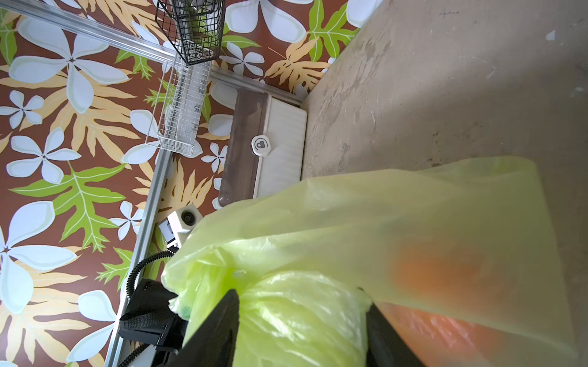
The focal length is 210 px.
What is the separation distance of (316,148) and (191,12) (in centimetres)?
35.4

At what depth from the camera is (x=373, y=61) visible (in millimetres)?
368

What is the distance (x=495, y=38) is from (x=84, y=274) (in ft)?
3.02

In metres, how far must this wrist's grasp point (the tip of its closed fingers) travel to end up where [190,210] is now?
0.24

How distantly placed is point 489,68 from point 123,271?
0.85 metres

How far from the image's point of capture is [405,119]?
0.27 m

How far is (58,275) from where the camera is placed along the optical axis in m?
0.55

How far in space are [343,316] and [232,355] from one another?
4.9 centimetres

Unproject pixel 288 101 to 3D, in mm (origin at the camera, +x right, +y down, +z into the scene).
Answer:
(-17, -290, 783)

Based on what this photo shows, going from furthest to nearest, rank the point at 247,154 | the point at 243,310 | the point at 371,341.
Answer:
the point at 247,154 → the point at 243,310 → the point at 371,341

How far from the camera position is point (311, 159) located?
56.3cm

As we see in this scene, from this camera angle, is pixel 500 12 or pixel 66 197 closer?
pixel 500 12

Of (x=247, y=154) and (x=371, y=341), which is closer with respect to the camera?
(x=371, y=341)

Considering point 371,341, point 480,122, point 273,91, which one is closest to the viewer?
point 371,341

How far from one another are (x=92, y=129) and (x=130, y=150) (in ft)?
0.35

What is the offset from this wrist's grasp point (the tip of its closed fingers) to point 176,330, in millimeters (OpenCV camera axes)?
(-161, 138, 187)

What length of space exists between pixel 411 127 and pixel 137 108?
2.485ft

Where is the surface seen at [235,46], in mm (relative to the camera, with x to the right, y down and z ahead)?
(-166, -374, 602)

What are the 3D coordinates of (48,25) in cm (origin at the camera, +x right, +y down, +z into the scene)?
(-69.6, -41.8, 58.7)

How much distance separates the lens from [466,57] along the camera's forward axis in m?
0.21

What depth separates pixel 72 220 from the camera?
56.7cm

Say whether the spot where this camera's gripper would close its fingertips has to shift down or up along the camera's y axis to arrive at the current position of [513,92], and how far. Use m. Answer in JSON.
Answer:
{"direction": "up", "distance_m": 0.120}

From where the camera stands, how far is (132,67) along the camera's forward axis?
64.9 cm

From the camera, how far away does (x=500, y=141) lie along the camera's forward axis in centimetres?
17.1

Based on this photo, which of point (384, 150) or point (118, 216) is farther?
point (118, 216)

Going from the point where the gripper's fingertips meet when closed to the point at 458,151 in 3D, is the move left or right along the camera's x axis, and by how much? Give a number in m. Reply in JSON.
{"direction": "right", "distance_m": 0.162}

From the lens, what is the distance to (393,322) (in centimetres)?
16.6
